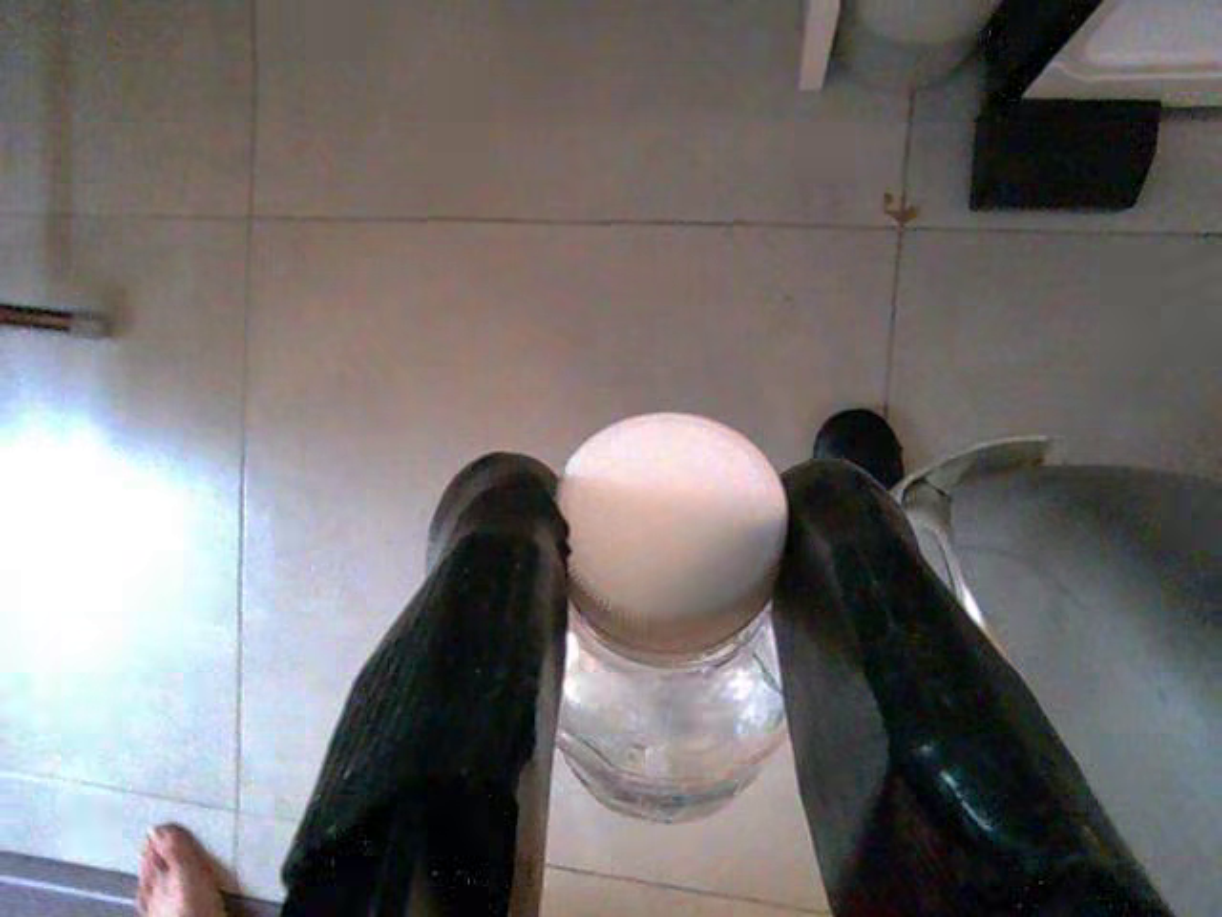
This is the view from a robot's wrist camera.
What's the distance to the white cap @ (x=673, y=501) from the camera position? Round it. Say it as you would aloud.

Nine centimetres.

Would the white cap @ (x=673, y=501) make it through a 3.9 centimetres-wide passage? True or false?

True.

